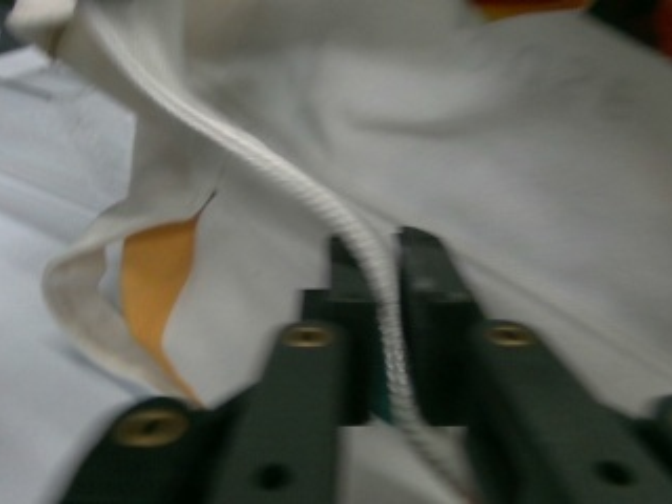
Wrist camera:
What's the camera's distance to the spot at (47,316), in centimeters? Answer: 22.1
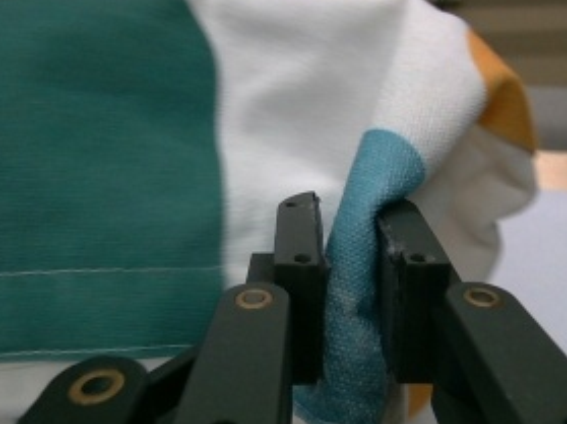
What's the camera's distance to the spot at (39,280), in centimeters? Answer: 16.8
